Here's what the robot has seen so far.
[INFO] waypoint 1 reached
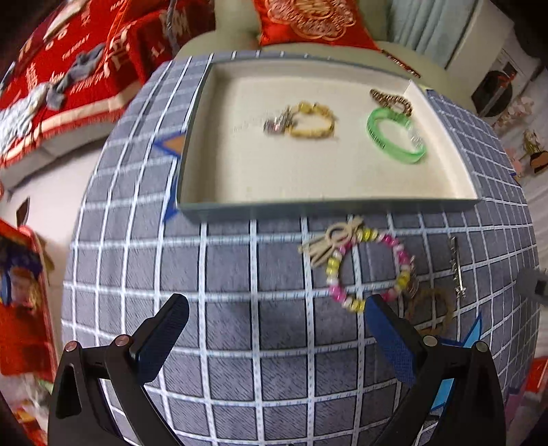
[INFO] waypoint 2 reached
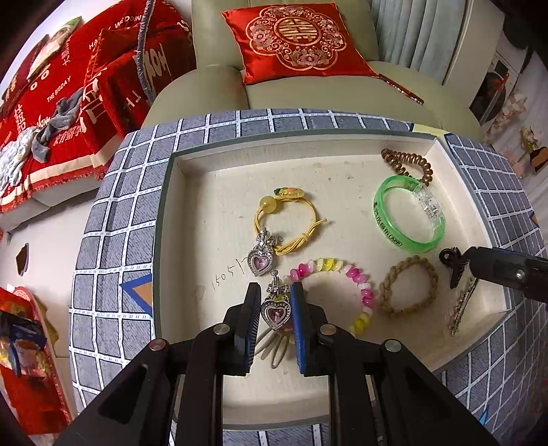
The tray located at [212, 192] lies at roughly 18.0 cm from the camera.
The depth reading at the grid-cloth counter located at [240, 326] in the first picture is 13.9 cm.
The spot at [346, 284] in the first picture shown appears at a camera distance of 14.9 cm.
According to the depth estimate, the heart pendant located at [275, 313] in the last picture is 12.6 cm from the camera.
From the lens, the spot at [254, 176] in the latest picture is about 18.6 cm away.
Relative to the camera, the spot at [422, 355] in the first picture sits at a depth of 5.6 cm.
